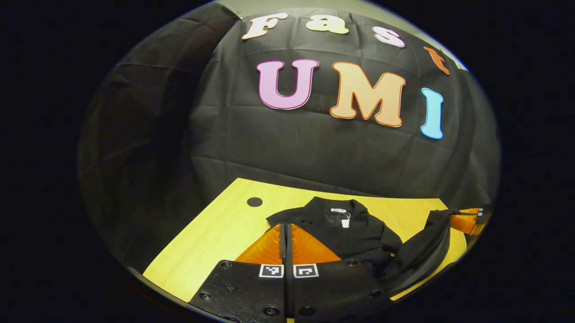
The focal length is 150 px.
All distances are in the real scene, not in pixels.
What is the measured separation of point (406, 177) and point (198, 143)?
115.1 cm

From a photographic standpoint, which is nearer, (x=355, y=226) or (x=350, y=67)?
(x=355, y=226)

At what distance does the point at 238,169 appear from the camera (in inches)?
28.60

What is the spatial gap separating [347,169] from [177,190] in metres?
0.894

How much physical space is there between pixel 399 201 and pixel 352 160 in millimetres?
317

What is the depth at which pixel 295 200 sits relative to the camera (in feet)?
1.516

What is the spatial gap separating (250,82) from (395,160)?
32.38 inches

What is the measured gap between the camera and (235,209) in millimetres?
385

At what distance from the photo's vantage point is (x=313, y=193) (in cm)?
51.4

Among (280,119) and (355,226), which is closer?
(355,226)

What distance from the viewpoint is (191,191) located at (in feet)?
2.389

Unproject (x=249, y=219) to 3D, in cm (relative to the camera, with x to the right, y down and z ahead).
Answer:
(-10.6, 17.9, 35.6)

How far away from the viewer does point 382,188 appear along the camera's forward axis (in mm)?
582

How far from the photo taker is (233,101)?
2.048 ft

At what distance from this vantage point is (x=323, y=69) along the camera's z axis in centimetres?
47.3

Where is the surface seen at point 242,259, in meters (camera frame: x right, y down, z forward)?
(-0.032, 0.077, 0.075)

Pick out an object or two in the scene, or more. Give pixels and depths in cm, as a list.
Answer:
- black garment [346, 228]: 33.1 cm
- yellow wooden tabletop [215, 237]: 27.0 cm

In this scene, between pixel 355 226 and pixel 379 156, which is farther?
pixel 379 156
